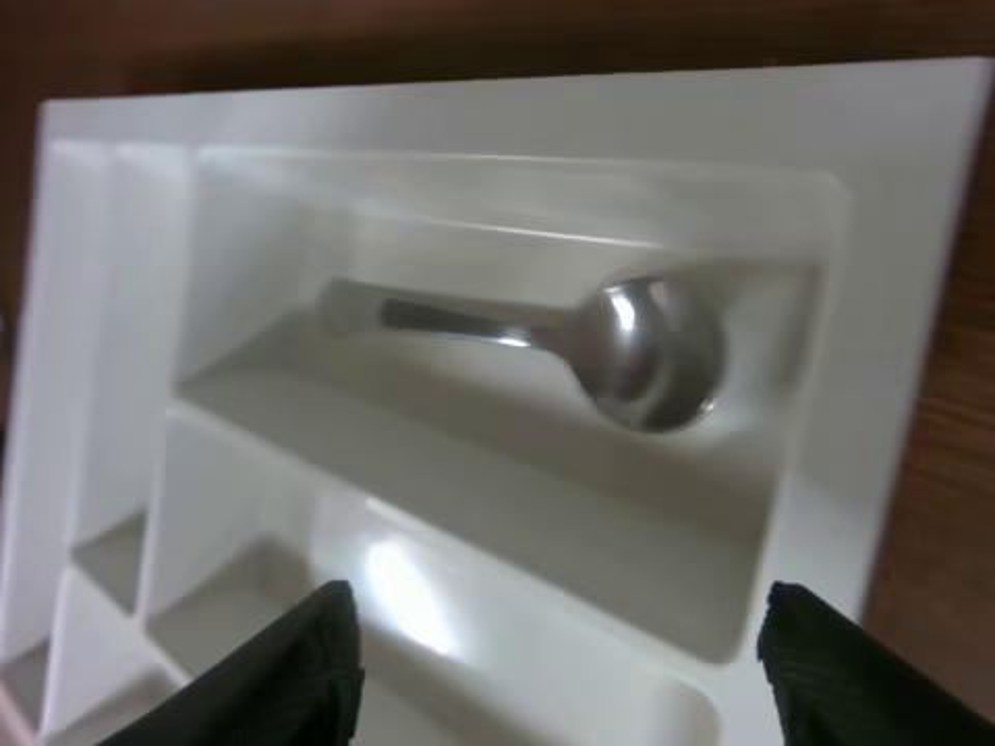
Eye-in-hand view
end effector to the spoon at pixel x=639, y=340 axial (inches) = 4.0
left/right shift for the spoon at pixel x=639, y=340 (inches) = 0.9 right
